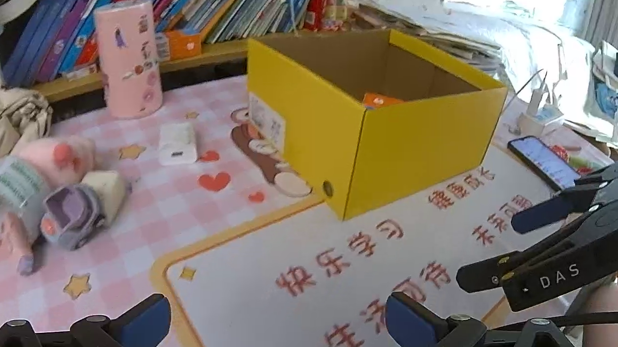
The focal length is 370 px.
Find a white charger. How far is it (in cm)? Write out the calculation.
Pixel: (177, 144)
Edges: (158, 145), (197, 142)
Size in pixels = sqrt((197 - 158)**2 + (145 - 142)**2) = 39 px
Actual size ~ 4.4 cm
Depth = focal length * actual size / size in pixels = 370 * 4.4 / 39 = 41.7 cm
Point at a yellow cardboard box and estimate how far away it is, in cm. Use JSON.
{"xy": [420, 150], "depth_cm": 33.9}
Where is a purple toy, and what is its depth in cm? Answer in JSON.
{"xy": [75, 211], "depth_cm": 27.4}
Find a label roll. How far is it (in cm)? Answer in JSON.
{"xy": [13, 189], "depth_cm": 25.4}
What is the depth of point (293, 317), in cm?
26.8
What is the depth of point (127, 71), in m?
0.442
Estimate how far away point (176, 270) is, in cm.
29.6
